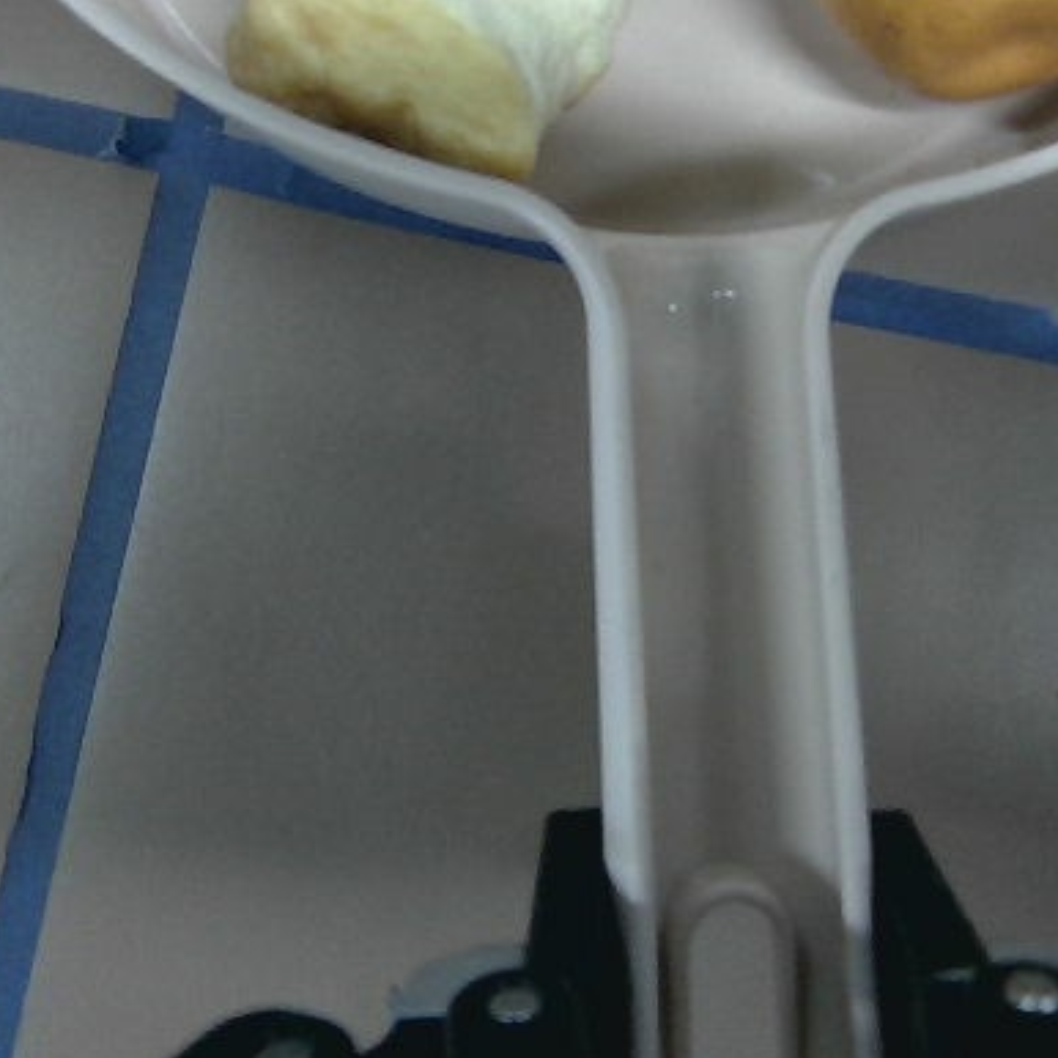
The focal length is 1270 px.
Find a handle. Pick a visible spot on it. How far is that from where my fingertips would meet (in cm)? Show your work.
Where the fingertips would meet: at (728, 896), depth ≈ 16.0 cm
Handle: at (735, 763), depth ≈ 15.0 cm
Ahead = object depth - fingertip depth = 15.0 - 16.0 = -1.0 cm
Right of the fingertips ≈ 0.0 cm
Down from the fingertips ≈ -1.9 cm
Distance = √(ahead² + right² + down²) = √((-1.0)² + 0.0² + (-1.9)²) = 2.1 cm
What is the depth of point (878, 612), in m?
0.235
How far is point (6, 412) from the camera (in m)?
0.242
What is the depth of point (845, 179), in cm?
22.5
